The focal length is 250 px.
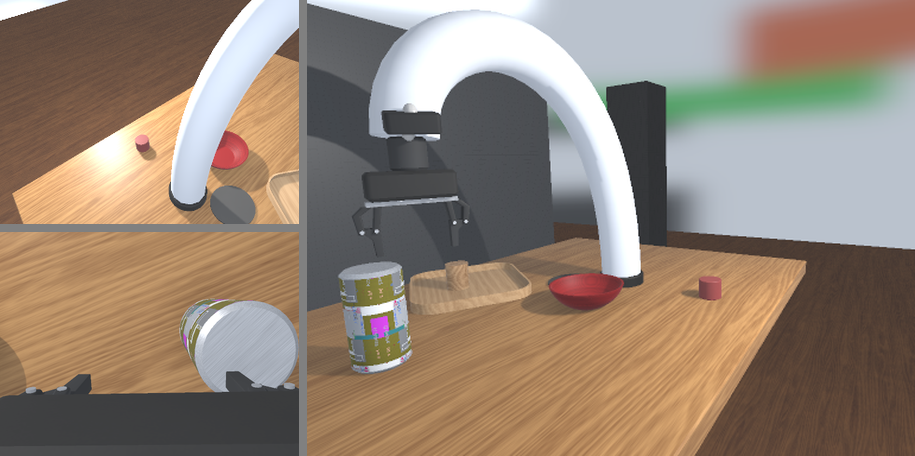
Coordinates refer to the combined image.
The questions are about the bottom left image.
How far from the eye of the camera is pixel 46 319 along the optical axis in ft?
0.92

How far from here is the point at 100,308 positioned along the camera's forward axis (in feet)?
0.91

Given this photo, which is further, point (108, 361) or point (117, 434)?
point (108, 361)

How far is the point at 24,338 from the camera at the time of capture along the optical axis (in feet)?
0.93

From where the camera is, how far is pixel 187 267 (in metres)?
0.27

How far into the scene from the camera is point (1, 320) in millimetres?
282

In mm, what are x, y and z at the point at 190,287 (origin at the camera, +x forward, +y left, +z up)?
(268, -44, 61)

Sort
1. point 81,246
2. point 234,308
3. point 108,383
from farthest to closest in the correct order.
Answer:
point 108,383 > point 81,246 > point 234,308

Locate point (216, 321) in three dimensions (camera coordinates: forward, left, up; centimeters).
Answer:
(15.3, -4.1, 1.3)

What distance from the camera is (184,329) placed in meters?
0.23

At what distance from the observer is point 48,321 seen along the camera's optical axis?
0.919 ft

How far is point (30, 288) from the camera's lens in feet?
0.90

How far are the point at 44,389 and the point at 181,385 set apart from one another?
0.16 meters

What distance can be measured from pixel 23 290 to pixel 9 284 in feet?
0.06

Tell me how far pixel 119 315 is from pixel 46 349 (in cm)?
9.4

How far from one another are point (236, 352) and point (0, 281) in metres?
0.26

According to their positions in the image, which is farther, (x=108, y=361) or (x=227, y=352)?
(x=108, y=361)

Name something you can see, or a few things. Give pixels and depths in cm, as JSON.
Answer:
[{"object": "can", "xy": [239, 341], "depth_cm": 15.5}]
